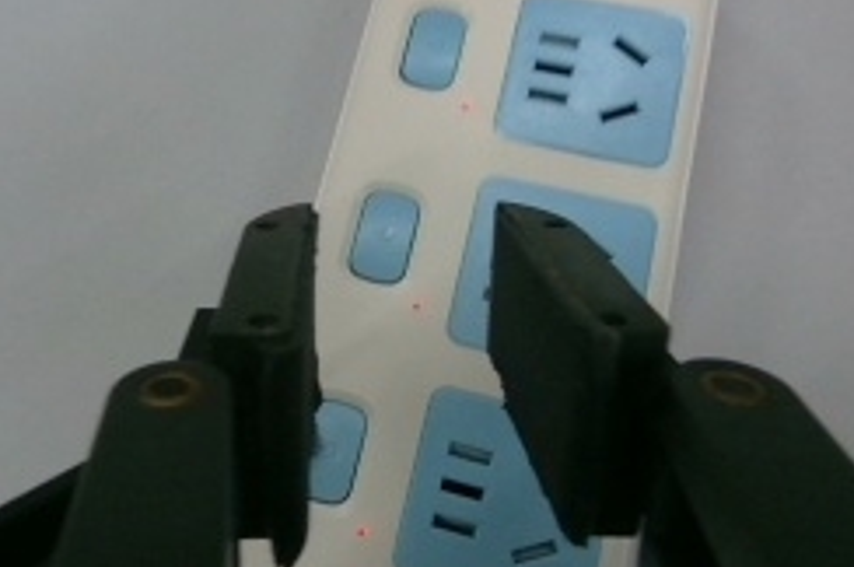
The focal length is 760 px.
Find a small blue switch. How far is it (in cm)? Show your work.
Position in the image: (390, 229)
Edges: (374, 282), (394, 189)
Span in pixels = √((394 − 374)² + (282 − 189)²) = 95 px
Actual span ≈ 1.9 cm
Distance = focal length × actual span ÷ span in pixels = 760 × 1.9 ÷ 95 = 15.2 cm
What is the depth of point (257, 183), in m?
0.19
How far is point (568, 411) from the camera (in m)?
0.08
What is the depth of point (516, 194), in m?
0.15
